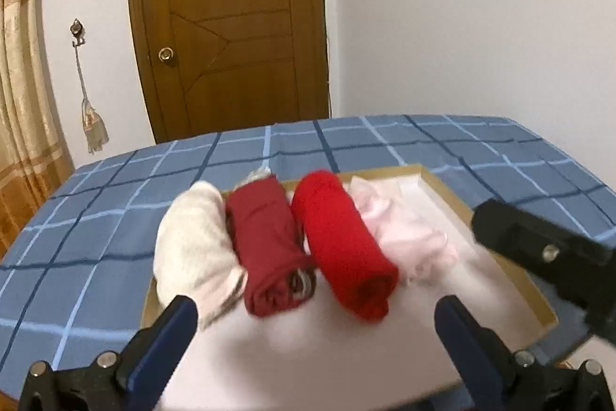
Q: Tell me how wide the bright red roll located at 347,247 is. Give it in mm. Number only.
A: 48
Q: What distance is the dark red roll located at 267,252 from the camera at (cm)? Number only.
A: 21.5
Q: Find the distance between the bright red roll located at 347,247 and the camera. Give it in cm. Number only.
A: 20.3
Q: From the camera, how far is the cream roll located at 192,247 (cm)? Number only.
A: 19.5
